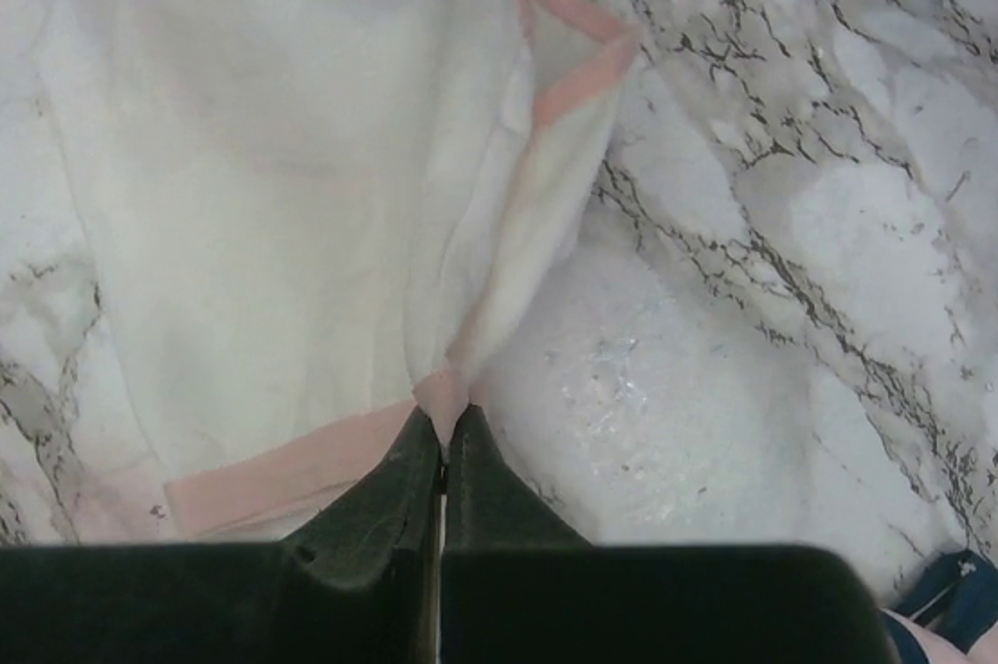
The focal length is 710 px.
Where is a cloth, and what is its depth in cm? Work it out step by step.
Location: (334, 108)
Edges: (85, 226), (621, 82)
Size in pixels = sqrt((621 - 85)^2 + (226 - 82)^2) = 555 px
Actual size: about 16.1 cm
Distance = focal length * actual size / size in pixels = 710 * 16.1 / 555 = 20.6 cm
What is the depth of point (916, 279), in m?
0.211
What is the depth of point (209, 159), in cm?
20.2
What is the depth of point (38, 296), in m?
0.209
